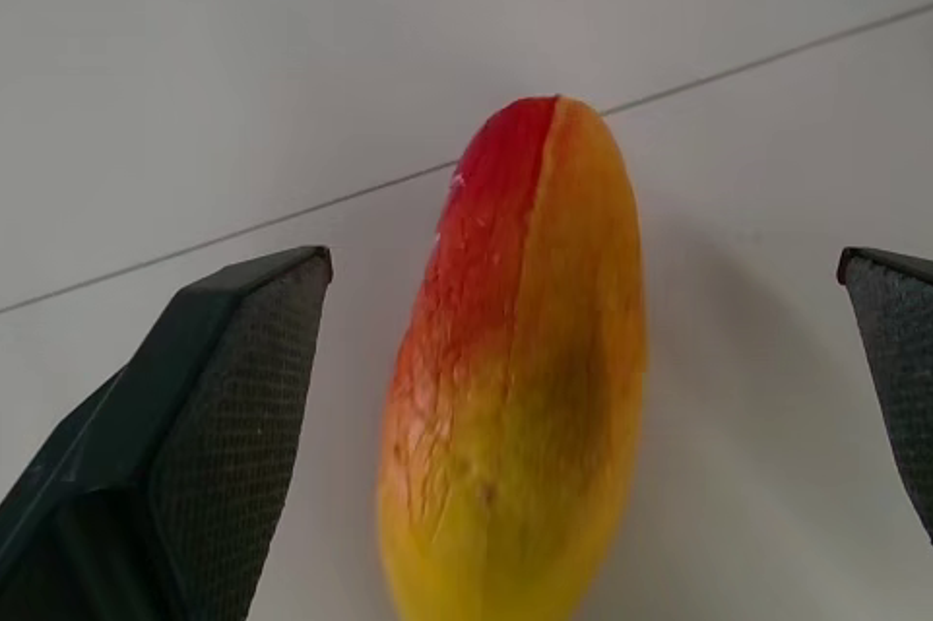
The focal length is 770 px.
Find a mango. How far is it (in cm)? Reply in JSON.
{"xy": [514, 391], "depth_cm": 12.2}
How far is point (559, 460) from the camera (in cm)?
12.2
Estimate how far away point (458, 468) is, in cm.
11.8
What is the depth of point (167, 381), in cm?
6.5
